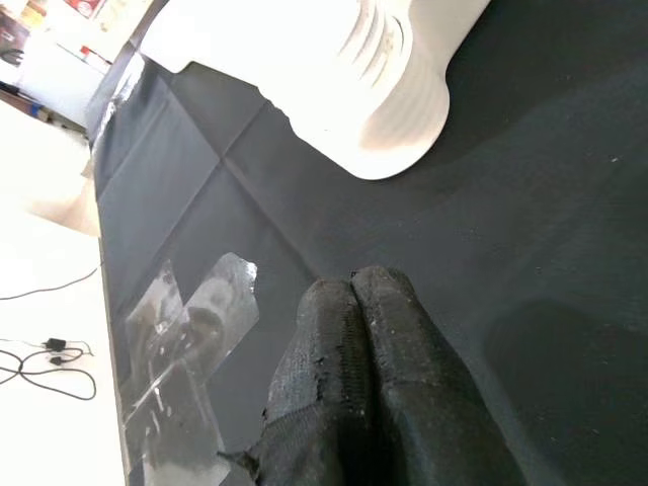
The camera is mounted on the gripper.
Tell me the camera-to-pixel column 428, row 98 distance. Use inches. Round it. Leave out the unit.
7
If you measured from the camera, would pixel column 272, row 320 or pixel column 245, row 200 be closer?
pixel column 272, row 320
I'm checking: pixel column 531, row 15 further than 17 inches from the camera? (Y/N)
N
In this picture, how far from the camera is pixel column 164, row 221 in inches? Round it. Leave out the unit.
14
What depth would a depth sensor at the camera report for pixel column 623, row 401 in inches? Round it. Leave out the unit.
5
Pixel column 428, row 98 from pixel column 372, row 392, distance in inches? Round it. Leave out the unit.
6
